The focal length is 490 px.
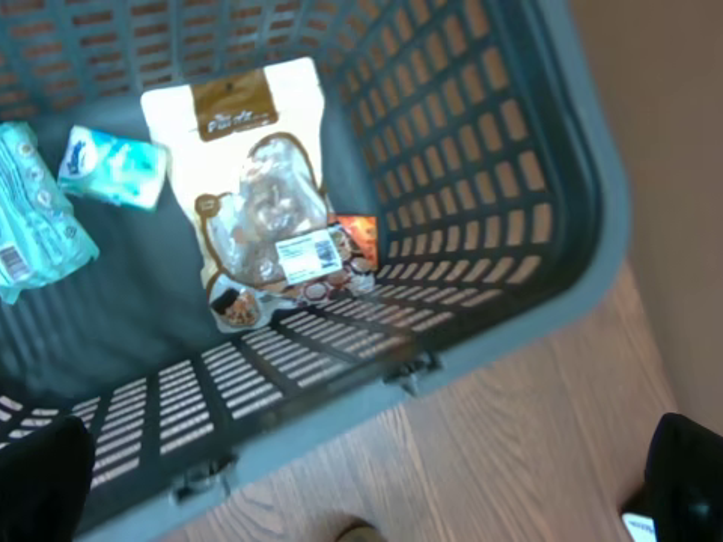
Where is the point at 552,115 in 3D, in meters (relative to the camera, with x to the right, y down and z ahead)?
(0.112, -0.092, 0.288)

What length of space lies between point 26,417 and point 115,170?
0.649 feet

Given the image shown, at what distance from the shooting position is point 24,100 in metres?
0.36

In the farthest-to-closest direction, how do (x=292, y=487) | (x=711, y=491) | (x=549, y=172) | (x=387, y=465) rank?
(x=387, y=465) → (x=292, y=487) → (x=549, y=172) → (x=711, y=491)

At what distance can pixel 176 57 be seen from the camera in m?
0.39

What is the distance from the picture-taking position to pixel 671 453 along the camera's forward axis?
87mm

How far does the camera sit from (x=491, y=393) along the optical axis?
1.878ft

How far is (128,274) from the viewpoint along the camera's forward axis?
414 millimetres

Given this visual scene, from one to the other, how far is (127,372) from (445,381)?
0.29 meters

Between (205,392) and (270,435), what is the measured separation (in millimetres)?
111

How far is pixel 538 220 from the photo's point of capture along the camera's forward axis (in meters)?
0.32

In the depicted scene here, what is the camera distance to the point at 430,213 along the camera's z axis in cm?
42.4

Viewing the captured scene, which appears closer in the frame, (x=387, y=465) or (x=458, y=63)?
(x=458, y=63)

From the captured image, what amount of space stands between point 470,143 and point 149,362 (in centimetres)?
31.5

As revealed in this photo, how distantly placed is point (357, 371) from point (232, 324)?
0.654 ft

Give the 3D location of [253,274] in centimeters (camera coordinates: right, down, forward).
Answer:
(-9.4, 0.3, 42.5)

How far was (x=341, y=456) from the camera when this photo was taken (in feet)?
1.64

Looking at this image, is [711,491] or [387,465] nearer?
[711,491]

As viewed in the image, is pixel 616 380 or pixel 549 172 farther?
pixel 616 380

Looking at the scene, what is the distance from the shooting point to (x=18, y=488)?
73mm

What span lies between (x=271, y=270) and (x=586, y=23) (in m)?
0.54

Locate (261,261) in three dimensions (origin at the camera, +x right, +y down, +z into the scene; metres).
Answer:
(-0.087, -0.008, 0.425)

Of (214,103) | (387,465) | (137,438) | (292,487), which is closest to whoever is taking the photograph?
(137,438)
